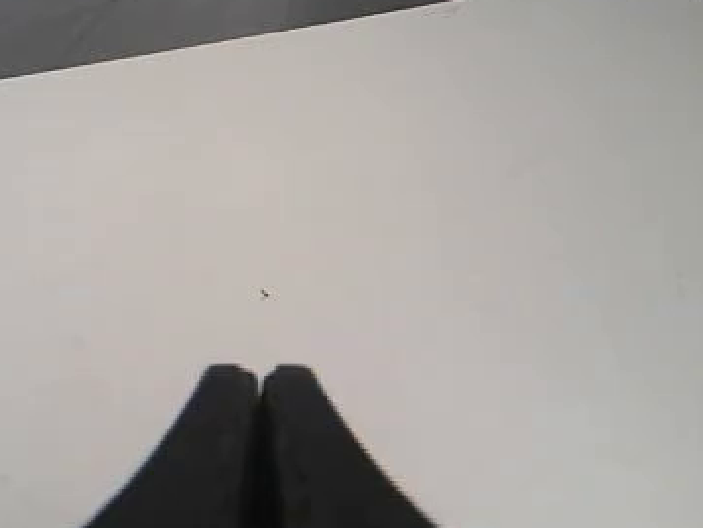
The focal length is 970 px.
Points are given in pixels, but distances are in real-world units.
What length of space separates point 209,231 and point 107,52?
709 mm

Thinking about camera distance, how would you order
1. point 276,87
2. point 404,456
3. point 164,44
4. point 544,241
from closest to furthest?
point 404,456 < point 544,241 < point 276,87 < point 164,44

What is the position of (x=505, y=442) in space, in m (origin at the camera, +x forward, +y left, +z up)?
(0.355, -0.053, -0.063)

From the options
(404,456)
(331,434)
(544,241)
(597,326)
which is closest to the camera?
(331,434)

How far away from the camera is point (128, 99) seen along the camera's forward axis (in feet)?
1.99

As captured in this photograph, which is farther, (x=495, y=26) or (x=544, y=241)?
(x=495, y=26)

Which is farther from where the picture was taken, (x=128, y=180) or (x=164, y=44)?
(x=164, y=44)

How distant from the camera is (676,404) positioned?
36.4 centimetres

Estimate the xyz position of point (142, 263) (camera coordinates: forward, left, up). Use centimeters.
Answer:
(46.2, 10.1, 0.0)

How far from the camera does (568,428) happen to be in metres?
0.36

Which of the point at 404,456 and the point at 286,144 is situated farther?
the point at 286,144

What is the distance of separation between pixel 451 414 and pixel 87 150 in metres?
0.30

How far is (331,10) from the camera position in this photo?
113.1 centimetres

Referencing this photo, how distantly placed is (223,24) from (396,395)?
2.713 feet

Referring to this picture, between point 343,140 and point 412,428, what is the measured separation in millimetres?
218

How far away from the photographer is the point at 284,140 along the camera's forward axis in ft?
1.79

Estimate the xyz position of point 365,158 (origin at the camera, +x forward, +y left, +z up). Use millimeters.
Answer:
(520, -7, 56)

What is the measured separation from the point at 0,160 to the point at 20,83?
0.11 m

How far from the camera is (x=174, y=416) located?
0.38m

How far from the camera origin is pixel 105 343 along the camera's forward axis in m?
0.42

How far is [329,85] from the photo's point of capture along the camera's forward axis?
1.944 ft

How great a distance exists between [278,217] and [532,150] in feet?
0.45

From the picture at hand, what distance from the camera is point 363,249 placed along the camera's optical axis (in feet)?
1.49
